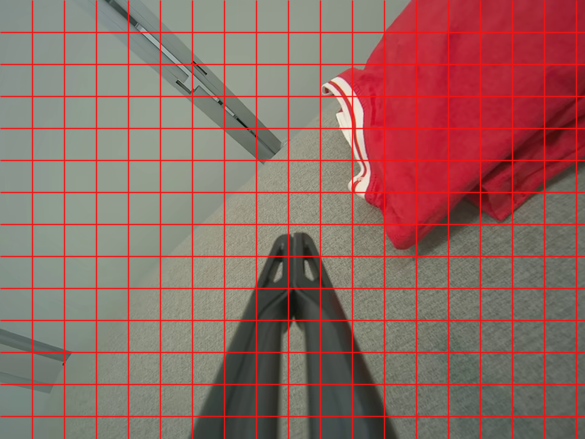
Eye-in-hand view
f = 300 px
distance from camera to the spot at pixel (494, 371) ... 0.14 meters.
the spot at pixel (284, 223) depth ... 0.29 meters.
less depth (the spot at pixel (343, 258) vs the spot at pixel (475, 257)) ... The spot at pixel (475, 257).
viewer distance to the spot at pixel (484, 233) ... 0.17 meters.
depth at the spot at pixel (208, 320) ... 0.30 meters.
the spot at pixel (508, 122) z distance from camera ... 0.15 meters.
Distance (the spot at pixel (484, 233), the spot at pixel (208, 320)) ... 0.25 meters.
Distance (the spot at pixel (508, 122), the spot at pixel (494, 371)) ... 0.12 meters.
